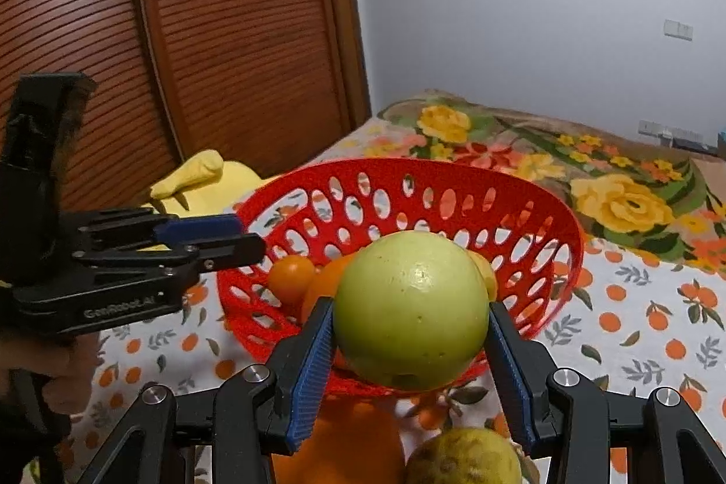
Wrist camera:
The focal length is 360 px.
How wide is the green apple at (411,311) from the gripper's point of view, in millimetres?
Close to 48 millimetres.
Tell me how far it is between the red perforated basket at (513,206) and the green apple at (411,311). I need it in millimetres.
They're about 205 millimetres apart.
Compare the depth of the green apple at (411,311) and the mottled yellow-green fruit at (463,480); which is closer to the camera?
Closer: the green apple
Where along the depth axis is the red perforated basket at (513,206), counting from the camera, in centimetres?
Approximately 28.2 centimetres.
